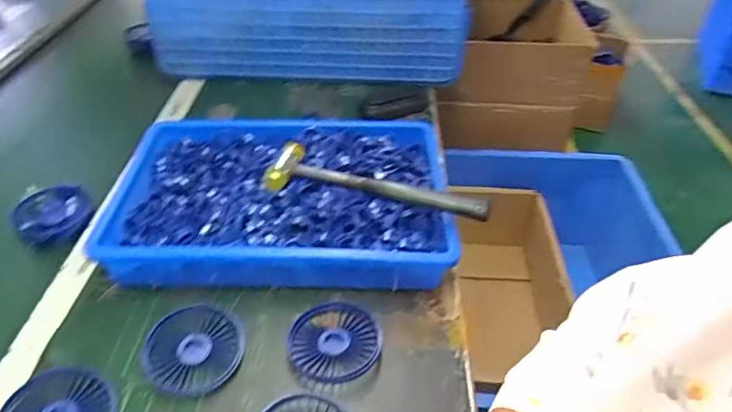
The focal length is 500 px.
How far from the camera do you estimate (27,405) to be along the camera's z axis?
398 mm

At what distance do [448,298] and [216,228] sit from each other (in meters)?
0.258

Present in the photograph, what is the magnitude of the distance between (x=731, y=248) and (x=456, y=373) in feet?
0.861

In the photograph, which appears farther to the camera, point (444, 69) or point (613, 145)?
point (613, 145)

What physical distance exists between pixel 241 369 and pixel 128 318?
13.0cm

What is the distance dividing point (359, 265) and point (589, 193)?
72.5 centimetres

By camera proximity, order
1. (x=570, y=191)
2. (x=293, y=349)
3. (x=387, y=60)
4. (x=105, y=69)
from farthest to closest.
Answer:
(x=105, y=69), (x=570, y=191), (x=387, y=60), (x=293, y=349)

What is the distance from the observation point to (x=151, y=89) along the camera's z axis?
4.533ft

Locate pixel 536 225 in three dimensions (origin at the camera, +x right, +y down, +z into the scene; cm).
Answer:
(34.3, 4.0, 101.5)

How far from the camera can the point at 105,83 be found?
1.331m

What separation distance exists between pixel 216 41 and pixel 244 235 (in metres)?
0.420

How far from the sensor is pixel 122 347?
465 mm

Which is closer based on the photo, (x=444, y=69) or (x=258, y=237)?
(x=258, y=237)

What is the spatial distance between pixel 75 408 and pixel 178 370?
85 millimetres

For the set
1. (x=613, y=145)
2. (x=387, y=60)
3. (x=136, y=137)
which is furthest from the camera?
(x=613, y=145)

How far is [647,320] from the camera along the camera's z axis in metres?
0.267

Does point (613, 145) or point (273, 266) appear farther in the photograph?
point (613, 145)

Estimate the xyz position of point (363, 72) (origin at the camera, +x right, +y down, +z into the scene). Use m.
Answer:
(-0.004, -0.223, 0.833)

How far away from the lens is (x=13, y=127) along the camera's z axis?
1178mm

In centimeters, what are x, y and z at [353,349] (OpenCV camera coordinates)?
(-1.2, 13.4, 46.2)

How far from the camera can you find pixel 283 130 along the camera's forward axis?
2.093 ft

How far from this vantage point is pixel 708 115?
7.251ft

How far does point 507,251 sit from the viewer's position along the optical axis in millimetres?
1031
